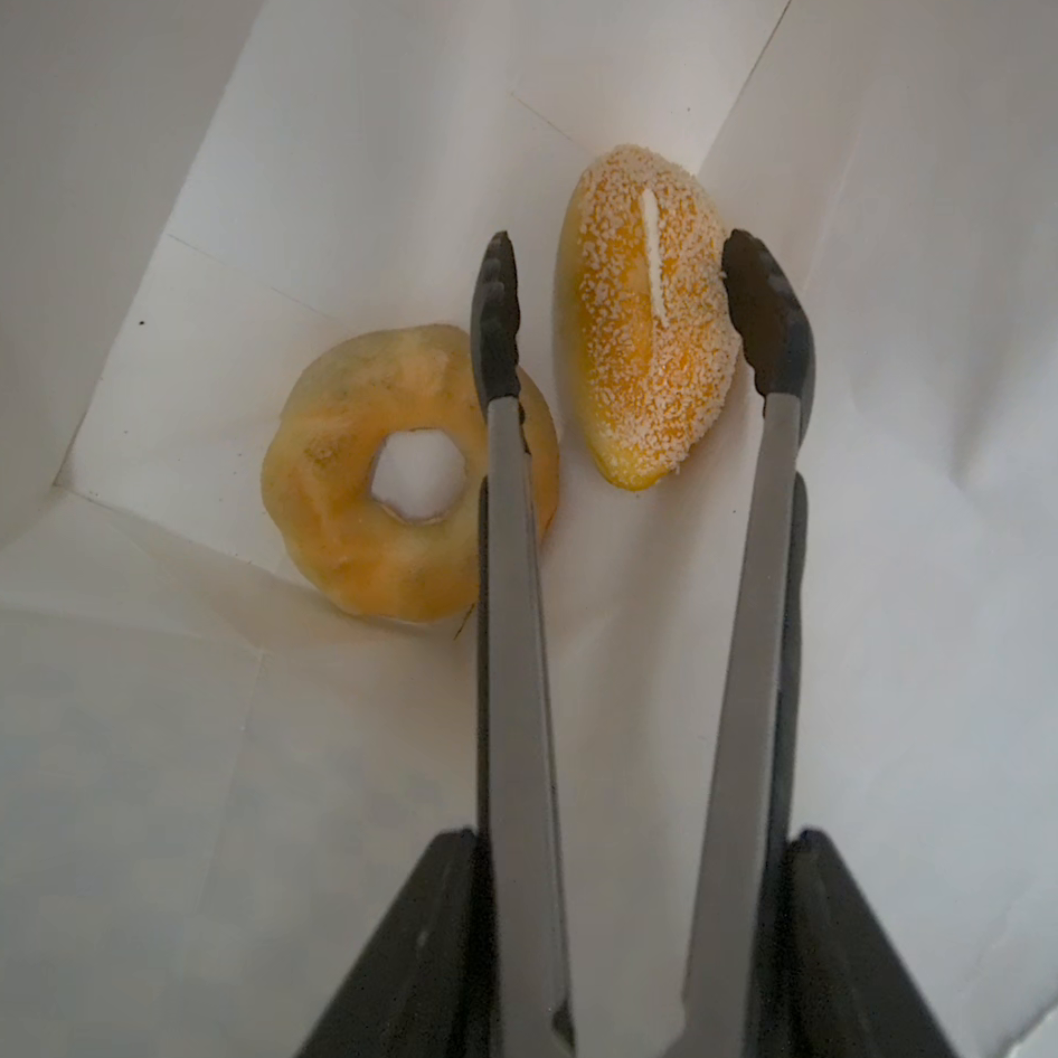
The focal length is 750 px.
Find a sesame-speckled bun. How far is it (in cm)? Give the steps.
Location: (644, 317)
Edge pixels: (565, 324), (731, 308)
Size in pixels = sqrt((731 - 565)^2 + (324 - 308)^2) = 167 px
Real size: about 4.3 cm
Distance = focal length * real size / size in pixels = 750 * 4.3 / 167 = 19.3 cm
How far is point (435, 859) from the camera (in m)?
0.086
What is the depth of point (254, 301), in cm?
24.4
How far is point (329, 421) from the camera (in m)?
0.227
